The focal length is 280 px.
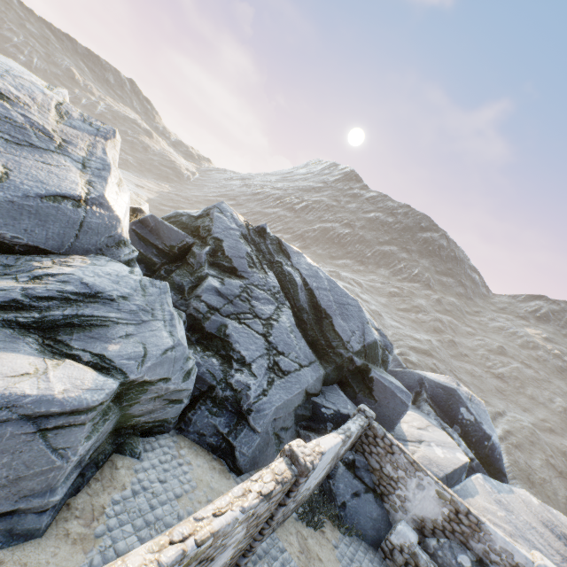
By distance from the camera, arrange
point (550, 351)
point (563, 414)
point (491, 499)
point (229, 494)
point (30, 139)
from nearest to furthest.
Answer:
point (229, 494), point (30, 139), point (491, 499), point (563, 414), point (550, 351)

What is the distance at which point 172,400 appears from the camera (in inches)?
324

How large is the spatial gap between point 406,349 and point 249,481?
38355 mm

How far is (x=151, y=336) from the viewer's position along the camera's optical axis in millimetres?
7855

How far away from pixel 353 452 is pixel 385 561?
3.18 metres

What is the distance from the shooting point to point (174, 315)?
9.03 meters

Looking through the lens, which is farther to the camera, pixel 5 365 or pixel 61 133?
pixel 61 133

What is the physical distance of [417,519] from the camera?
9.94 m

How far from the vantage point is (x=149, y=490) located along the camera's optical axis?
7027 millimetres

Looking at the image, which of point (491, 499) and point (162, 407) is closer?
point (162, 407)

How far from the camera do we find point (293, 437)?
38.2 feet

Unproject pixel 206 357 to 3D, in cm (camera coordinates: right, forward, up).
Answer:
(-273, 1011, -264)

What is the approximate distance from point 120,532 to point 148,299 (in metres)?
5.70

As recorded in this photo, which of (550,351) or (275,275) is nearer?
(275,275)

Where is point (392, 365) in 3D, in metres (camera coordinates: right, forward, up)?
(8.68, 22.67, -6.55)

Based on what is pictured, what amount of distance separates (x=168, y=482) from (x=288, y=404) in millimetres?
4294

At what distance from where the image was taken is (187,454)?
8.61 metres

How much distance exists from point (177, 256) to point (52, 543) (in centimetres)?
1141

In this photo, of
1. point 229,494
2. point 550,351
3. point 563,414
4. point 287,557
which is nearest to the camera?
point 229,494

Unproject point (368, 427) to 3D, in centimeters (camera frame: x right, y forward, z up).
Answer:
(337, 1116, -567)

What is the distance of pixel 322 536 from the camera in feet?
29.0

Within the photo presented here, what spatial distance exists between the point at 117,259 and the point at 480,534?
50.9 feet

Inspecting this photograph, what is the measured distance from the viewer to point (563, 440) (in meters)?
37.5
